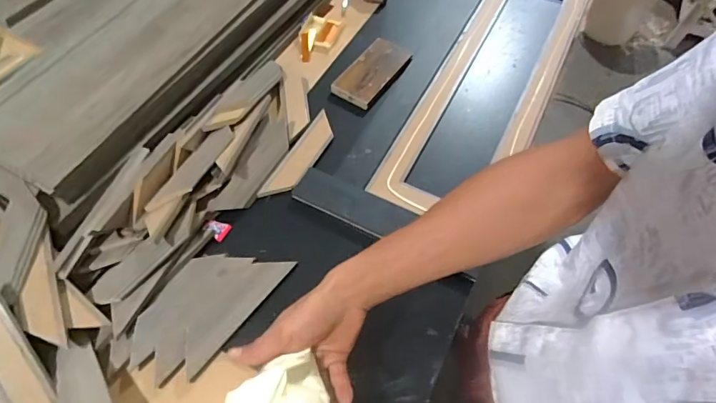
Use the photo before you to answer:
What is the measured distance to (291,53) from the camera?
808mm

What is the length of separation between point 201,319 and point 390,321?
0.231 meters

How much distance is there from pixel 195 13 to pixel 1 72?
1.158ft

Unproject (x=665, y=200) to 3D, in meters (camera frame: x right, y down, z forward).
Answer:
(0.199, -0.001, 0.287)

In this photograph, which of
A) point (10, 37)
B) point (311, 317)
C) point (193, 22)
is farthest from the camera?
point (10, 37)

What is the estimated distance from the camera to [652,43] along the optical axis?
207.5 centimetres

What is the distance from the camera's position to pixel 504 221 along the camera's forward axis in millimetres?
412

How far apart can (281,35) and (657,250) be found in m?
0.694

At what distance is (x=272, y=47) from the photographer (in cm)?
78.8

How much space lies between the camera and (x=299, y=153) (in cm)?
68.1

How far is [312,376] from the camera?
0.423 m

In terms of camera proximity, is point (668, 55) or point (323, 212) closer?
point (323, 212)

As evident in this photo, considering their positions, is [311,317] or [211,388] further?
[211,388]

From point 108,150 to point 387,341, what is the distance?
44.4 centimetres

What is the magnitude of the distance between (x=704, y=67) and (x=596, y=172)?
12.1cm

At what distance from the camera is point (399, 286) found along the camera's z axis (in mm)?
437

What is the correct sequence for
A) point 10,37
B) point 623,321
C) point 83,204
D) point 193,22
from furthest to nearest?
point 10,37 → point 193,22 → point 83,204 → point 623,321

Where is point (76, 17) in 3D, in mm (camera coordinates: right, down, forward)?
(-531, -347, 836)

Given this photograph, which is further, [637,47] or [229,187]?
[637,47]

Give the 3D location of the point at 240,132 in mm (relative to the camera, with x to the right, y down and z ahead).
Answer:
(-175, -102, 658)

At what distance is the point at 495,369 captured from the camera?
0.423m

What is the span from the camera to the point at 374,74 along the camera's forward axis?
2.536 feet

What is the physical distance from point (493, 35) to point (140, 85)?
0.631 m
